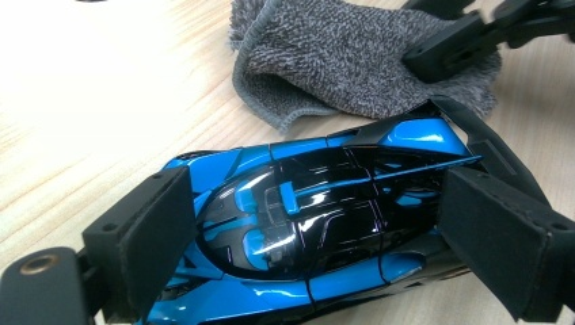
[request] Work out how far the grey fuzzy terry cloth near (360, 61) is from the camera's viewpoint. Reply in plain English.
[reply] Depth: 15.7 cm.
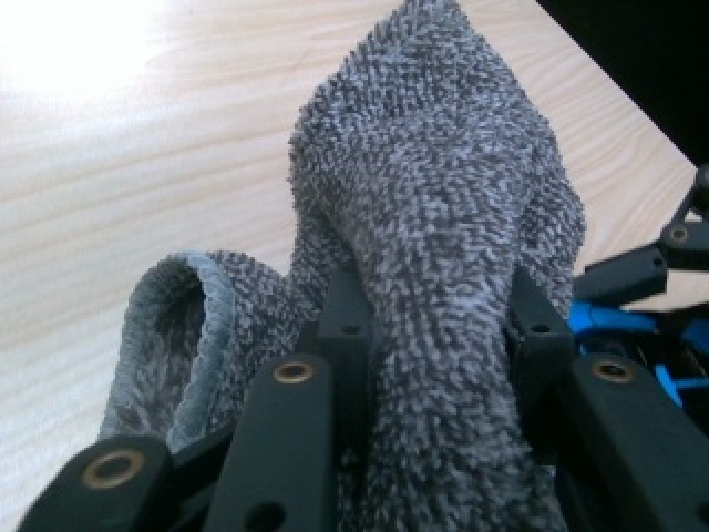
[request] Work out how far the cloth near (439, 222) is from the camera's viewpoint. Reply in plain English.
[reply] Depth: 7.9 cm.
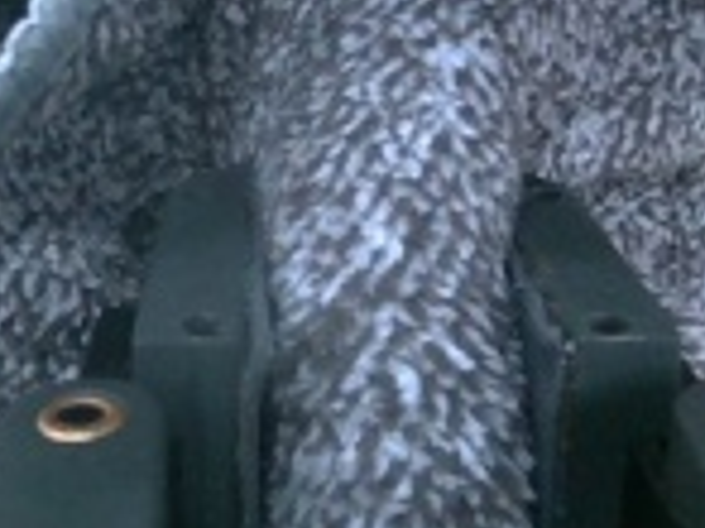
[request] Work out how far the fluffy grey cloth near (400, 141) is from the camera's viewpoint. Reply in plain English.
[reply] Depth: 7.5 cm.
